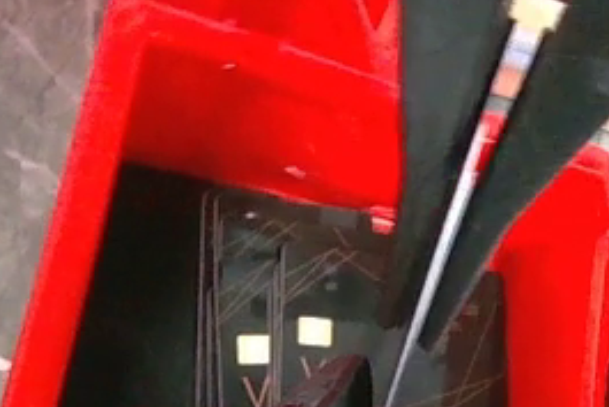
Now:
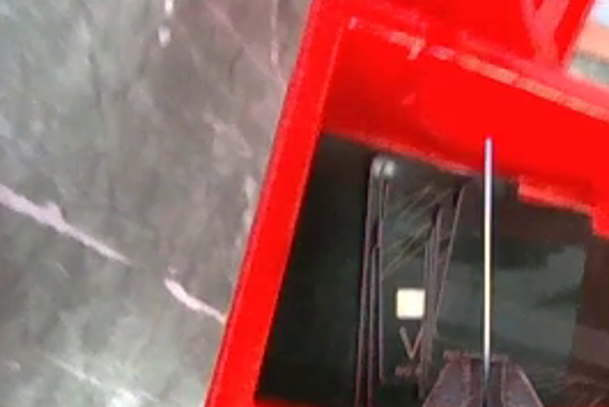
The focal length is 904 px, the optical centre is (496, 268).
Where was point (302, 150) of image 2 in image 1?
[97, 173]
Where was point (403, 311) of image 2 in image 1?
[245, 358]
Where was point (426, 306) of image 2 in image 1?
[271, 351]
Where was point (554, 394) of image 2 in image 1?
out of view
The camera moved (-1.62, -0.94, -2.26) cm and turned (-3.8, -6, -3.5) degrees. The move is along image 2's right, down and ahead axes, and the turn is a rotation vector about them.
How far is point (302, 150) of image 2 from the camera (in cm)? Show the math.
Same point in image 1: (97, 173)
Lens distortion: small
Corrected for the turn = (97, 173) rotated by (3.8, 6, 3.5) degrees = (210, 96)
Disparity in x = 210 − 302 = -92 px
Pixels from centre = 210 − 496 = -286 px
Depth = (focal length × move right − pixels from centre × move ahead) / disparity = (904 × (-1.62) − (-286) × (-2.26)) / (-92) = (-1464.48 − 646.36) / (-92) = -2110.84 / (-92) = 22.9 cm
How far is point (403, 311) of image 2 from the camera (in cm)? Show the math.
Same point in image 1: (245, 358)
Lens distortion: small
Corrected for the turn = (245, 358) rotated by (3.8, 6, 3.5) degrees = (342, 284)
Disparity in x = 342 − 403 = -61 px
Pixels from centre = 342 − 496 = -154 px
Depth = (focal length × move right − pixels from centre × move ahead) / disparity = (904 × (-1.62) − (-154) × (-2.26)) / (-61) = (-1464.48 − 348.04) / (-61) = -1812.52 / (-61) = 29.7 cm
